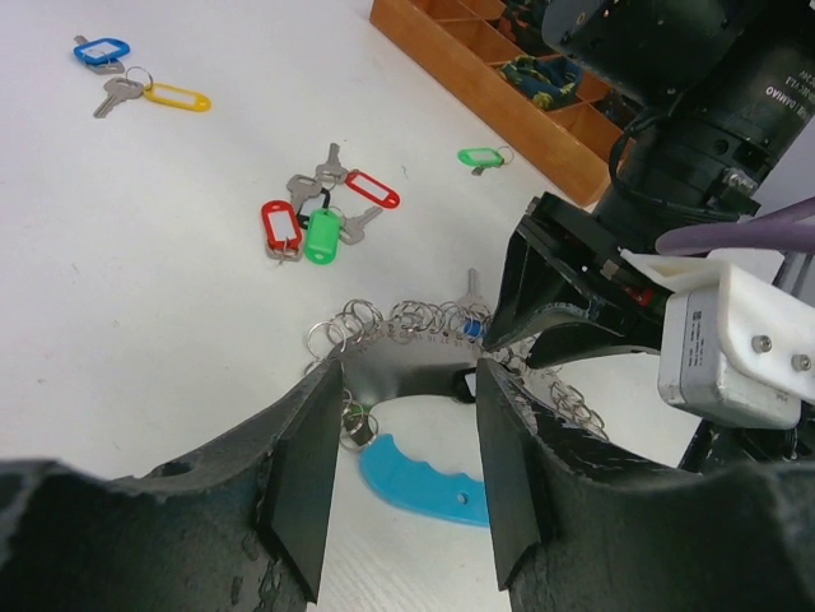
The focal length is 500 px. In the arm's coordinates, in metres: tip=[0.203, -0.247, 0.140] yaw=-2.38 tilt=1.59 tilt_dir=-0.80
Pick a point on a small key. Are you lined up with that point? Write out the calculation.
Small key: at (352, 232)
Going straight down, the gripper lands at: (326, 511)
Error right in the picture: about -0.005 m, ignoring height (the point only appears right of the landing spot because of the viewpoint)
Error up in the picture: about 0.195 m
Picture right, in the arm's axes = (cos(yaw), sin(yaw)) = (cos(-2.38), sin(-2.38)) = (-0.724, -0.690)
Picture up, in the arm's axes = (-sin(yaw), cos(yaw)) = (0.690, -0.724)
Move = error right * picture right + error up * picture up = -0.005 * (-0.724, -0.690) + 0.195 * (0.690, -0.724) = (0.138, -0.138) m
New position = tip + move = (0.203, -0.247) + (0.138, -0.138) = (0.341, -0.385) m
Distance to move = sqrt(0.138^2 + (-0.138)^2) = 0.195 m
Lined up (within 0.02 m)? 0.195 >= 0.02, so no
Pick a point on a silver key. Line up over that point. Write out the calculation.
Silver key: at (115, 66)
Going straight down, the gripper lands at: (326, 511)
Error right in the picture: about -0.208 m
Error up in the picture: about 0.315 m
Picture right, in the arm's axes = (cos(yaw), sin(yaw)) = (cos(-2.38), sin(-2.38)) = (-0.724, -0.690)
Picture up, in the arm's axes = (-sin(yaw), cos(yaw)) = (0.690, -0.724)
Move = error right * picture right + error up * picture up = -0.208 * (-0.724, -0.690) + 0.315 * (0.690, -0.724) = (0.368, -0.085) m
New position = tip + move = (0.203, -0.247) + (0.368, -0.085) = (0.571, -0.332) m
Distance to move = sqrt(0.368^2 + (-0.085)^2) = 0.378 m
Lined up already (within 0.02 m)? 0.378 >= 0.02, so no
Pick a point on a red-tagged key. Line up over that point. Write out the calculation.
Red-tagged key: at (363, 184)
Going straight down, the gripper lands at: (326, 511)
Error right in the picture: about -0.001 m
Error up in the picture: about 0.254 m
Picture right, in the arm's axes = (cos(yaw), sin(yaw)) = (cos(-2.38), sin(-2.38)) = (-0.724, -0.690)
Picture up, in the arm's axes = (-sin(yaw), cos(yaw)) = (0.690, -0.724)
Move = error right * picture right + error up * picture up = -0.001 * (-0.724, -0.690) + 0.254 * (0.690, -0.724) = (0.176, -0.183) m
New position = tip + move = (0.203, -0.247) + (0.176, -0.183) = (0.379, -0.430) m
Distance to move = sqrt(0.176^2 + (-0.183)^2) = 0.254 m
Lined up already (within 0.02 m)? 0.254 >= 0.02, so no
